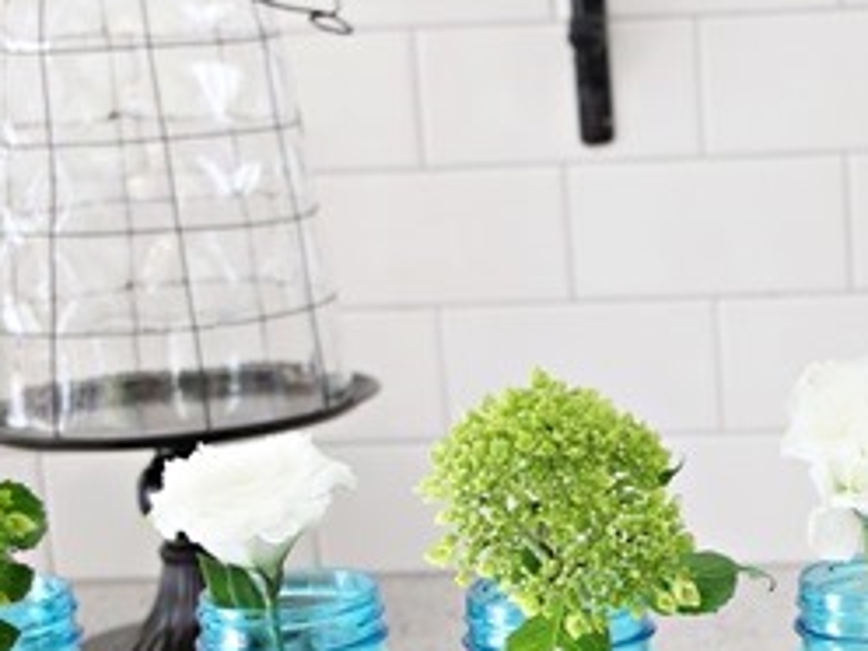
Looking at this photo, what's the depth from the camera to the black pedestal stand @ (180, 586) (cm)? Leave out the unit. 192
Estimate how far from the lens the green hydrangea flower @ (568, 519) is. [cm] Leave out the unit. 148
